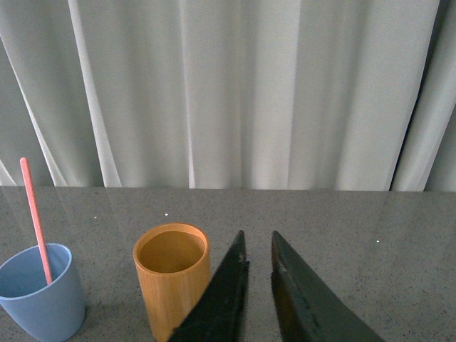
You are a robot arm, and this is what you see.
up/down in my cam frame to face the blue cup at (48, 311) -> Down
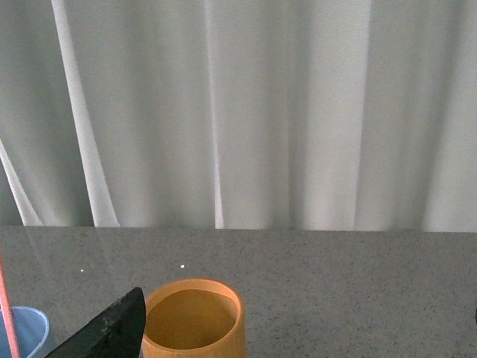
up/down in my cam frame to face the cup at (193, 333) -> Down
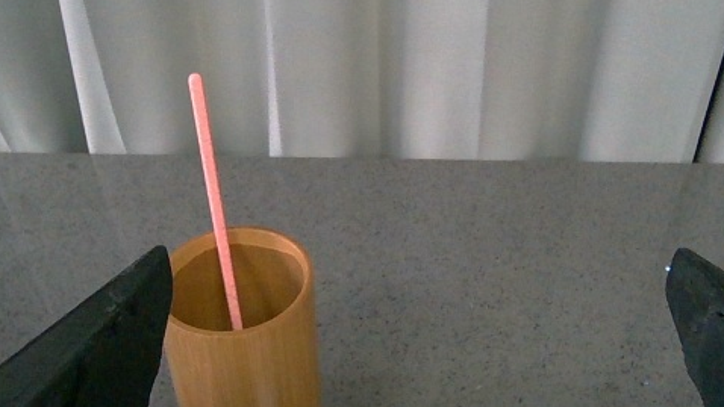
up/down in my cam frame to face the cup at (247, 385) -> Down
